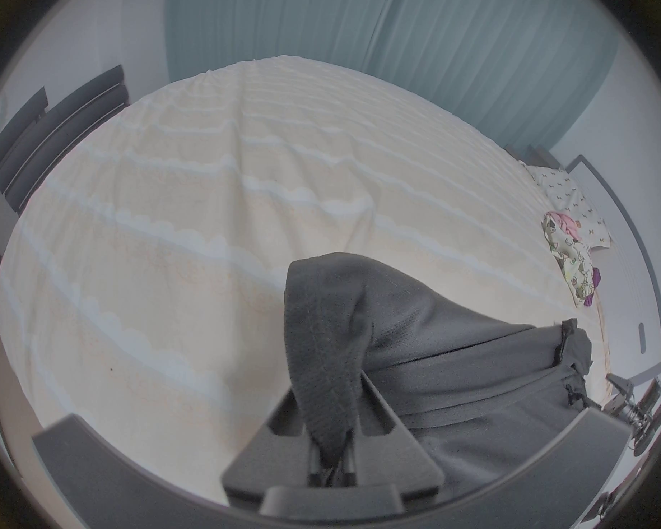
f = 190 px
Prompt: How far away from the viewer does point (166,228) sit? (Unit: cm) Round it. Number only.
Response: 11

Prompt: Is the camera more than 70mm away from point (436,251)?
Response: Yes.

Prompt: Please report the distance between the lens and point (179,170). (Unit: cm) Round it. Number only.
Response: 13

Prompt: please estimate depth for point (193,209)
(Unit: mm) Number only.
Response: 120

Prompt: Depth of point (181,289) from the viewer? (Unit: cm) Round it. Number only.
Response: 9

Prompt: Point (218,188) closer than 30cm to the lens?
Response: Yes.

